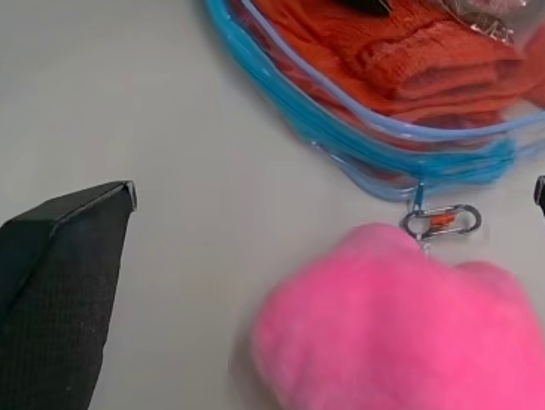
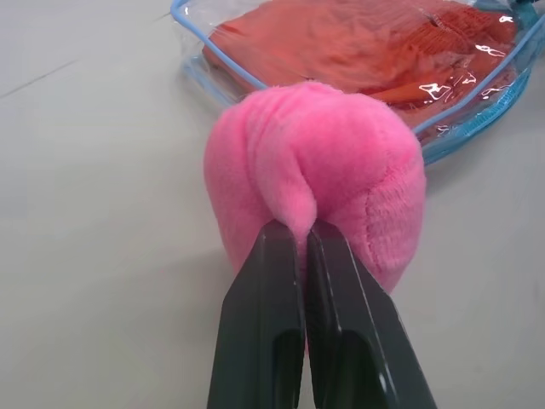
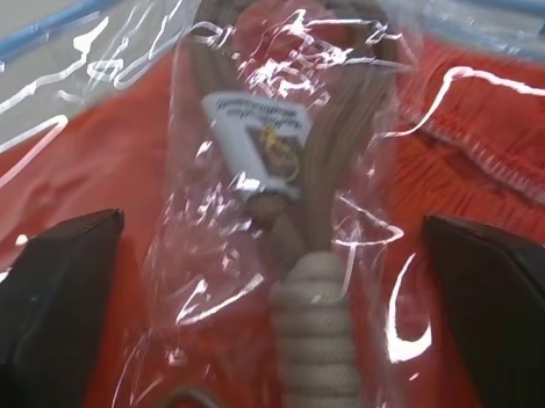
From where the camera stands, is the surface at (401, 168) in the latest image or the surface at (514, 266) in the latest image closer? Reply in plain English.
The surface at (514, 266) in the latest image is closer to the camera.
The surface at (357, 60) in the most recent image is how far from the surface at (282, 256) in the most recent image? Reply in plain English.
Straight line: 2.3in.
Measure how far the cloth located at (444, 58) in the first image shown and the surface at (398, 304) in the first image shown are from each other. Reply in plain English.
Straight line: 5.4in.
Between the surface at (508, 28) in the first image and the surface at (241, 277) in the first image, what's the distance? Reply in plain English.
roughly 6.9in
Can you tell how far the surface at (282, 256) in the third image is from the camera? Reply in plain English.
3.6in, roughly.
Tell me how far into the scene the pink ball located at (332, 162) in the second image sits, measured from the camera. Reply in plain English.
Depth: 3.3in.
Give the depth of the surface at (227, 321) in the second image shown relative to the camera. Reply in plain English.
Estimated at 2.4in.
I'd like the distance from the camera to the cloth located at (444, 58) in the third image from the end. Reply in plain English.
Looks like 10.1in.
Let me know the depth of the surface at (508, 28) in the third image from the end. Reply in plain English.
Roughly 10.7in.
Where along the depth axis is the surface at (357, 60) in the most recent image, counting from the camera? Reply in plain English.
Roughly 4.7in from the viewpoint.
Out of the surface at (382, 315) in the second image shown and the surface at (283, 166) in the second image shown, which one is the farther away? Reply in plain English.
It would be the surface at (283, 166) in the second image shown.
